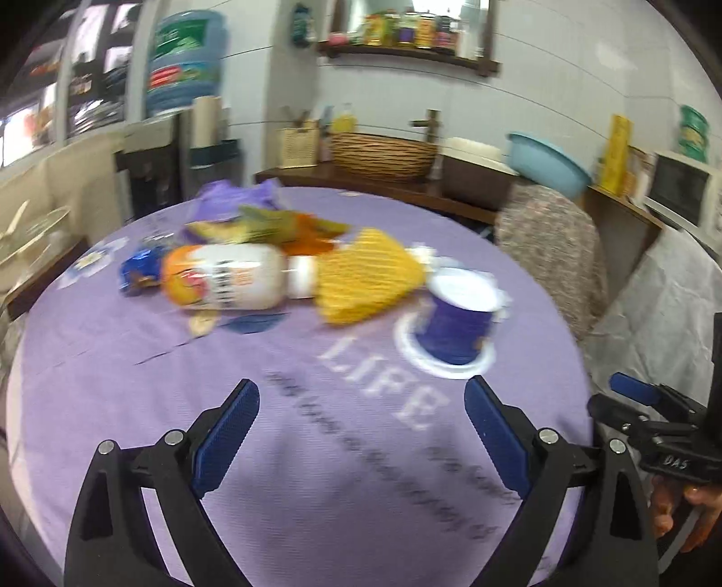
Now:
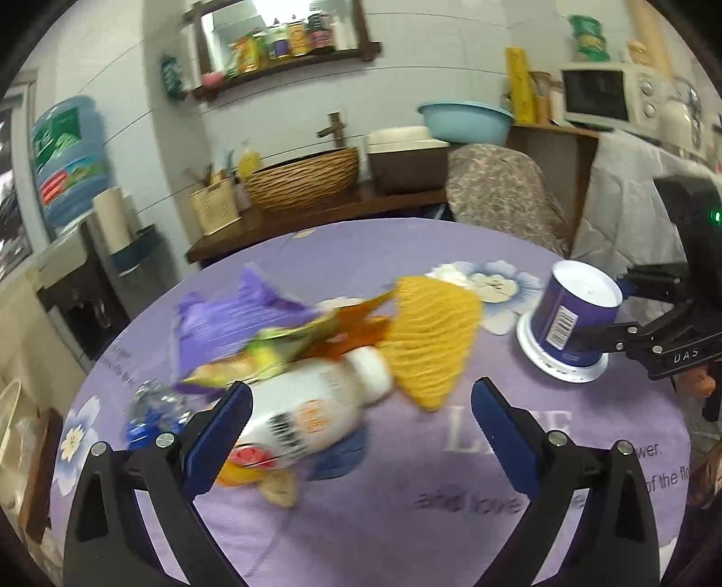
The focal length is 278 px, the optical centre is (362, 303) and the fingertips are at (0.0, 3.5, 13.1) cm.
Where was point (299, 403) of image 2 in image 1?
[241, 260]
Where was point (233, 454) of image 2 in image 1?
[182, 275]
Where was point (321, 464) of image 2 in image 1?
[237, 321]
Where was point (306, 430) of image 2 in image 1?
[235, 279]
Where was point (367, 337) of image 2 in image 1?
[315, 250]
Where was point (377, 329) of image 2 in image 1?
[322, 248]
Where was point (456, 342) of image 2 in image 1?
[375, 286]
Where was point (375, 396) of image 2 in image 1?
[295, 290]
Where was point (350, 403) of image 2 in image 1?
[272, 279]
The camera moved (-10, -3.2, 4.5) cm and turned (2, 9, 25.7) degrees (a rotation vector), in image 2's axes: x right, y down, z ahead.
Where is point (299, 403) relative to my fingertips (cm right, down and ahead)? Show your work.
Same point in image 1: (241, 260)
Lens distortion: too large to triangulate
Depth: about 15.2 cm
Right of the camera: about -3.6 cm
Down from the camera: about 5.8 cm
Offset = (right, down, depth) - fingertips = (-3.6, 5.8, 15.2) - (0.0, 3.5, 13.1) = (-3.6, 2.3, 2.1) cm
Would closing now pinch that exact spot? no
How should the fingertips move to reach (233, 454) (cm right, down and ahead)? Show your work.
Same point in image 1: (182, 275)
Lens distortion: too large to triangulate
Depth: about 13.1 cm
Right of the camera: about -7.5 cm
Down from the camera: about 8.7 cm
Offset = (right, down, depth) - fingertips = (-7.5, 8.7, 13.1) - (0.0, 3.5, 13.1) = (-7.5, 5.2, 0.0) cm
Would closing now pinch that exact spot? no
